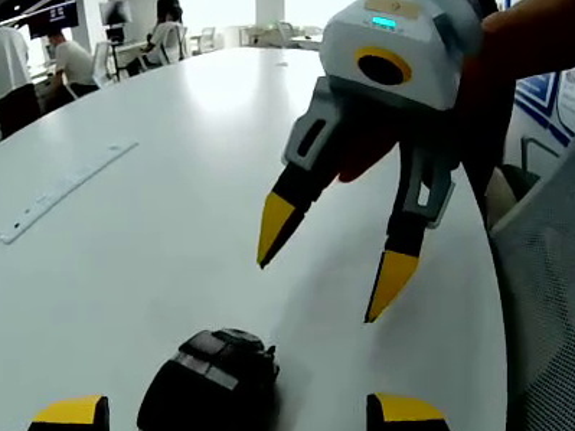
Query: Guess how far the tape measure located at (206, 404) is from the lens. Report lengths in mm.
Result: Seen from the camera, the tape measure located at (206, 404) lies at a depth of 103 mm.
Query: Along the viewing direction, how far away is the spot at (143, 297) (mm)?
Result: The distance between the lens and the spot at (143, 297) is 237 mm.
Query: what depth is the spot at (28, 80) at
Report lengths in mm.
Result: The range from the camera to the spot at (28, 80) is 1929 mm.
